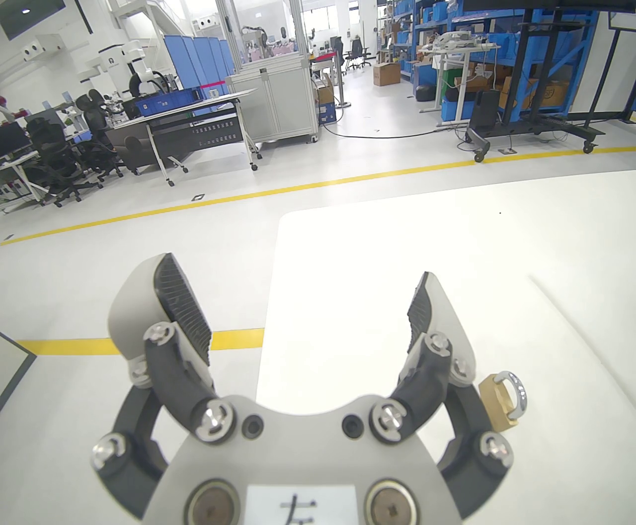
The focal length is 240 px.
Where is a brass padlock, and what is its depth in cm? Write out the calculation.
Position in the image: (504, 414)
Edges: (495, 374), (515, 425)
Span in pixels = sqrt((515 - 495)**2 + (425 - 374)**2) = 55 px
True span ~ 4.4 cm
Distance from the camera = focal length * true span / span in pixels = 240 * 4.4 / 55 = 19.2 cm
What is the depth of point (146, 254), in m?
1.842
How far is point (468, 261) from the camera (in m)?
0.353
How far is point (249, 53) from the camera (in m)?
2.653
